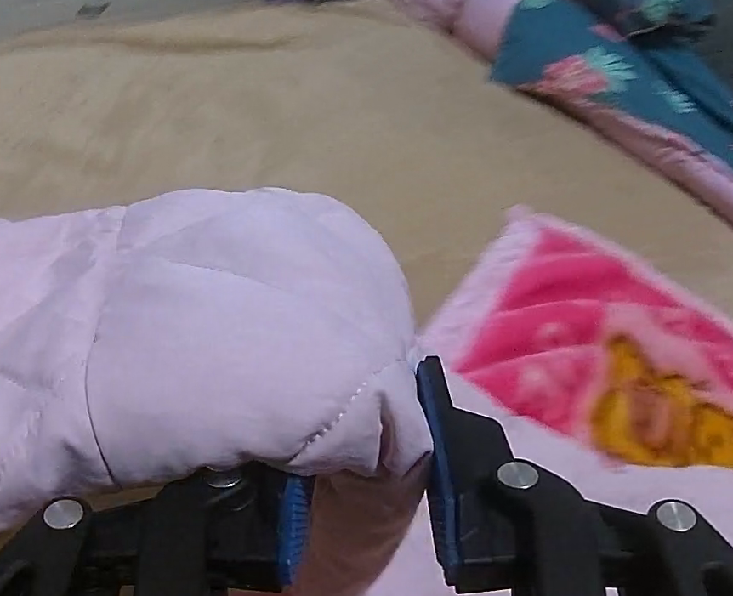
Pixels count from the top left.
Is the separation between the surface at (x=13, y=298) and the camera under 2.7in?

No

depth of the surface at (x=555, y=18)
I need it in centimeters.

About 106.0cm

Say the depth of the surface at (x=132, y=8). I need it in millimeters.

About 1612mm

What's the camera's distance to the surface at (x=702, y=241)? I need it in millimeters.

About 821mm

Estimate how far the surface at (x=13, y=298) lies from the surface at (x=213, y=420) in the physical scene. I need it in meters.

About 0.069m

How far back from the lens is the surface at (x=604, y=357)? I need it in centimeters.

About 45.7cm

